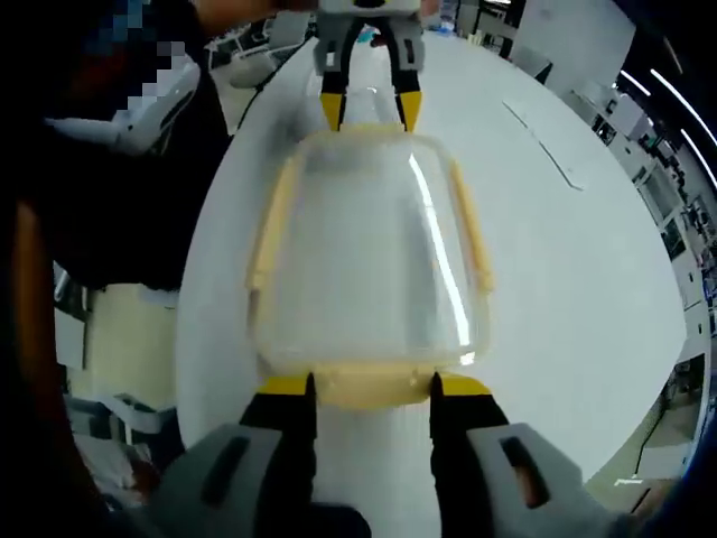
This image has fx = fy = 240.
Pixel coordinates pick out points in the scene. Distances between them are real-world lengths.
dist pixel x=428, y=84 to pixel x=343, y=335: 21 inches.
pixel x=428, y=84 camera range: 16 inches.
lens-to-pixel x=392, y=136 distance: 8 inches.
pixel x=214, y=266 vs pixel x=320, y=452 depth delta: 2 inches.
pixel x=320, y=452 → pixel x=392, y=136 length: 11 inches.
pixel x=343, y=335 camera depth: 7 inches.
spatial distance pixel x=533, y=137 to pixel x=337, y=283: 19 inches.
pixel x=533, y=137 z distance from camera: 13 inches.
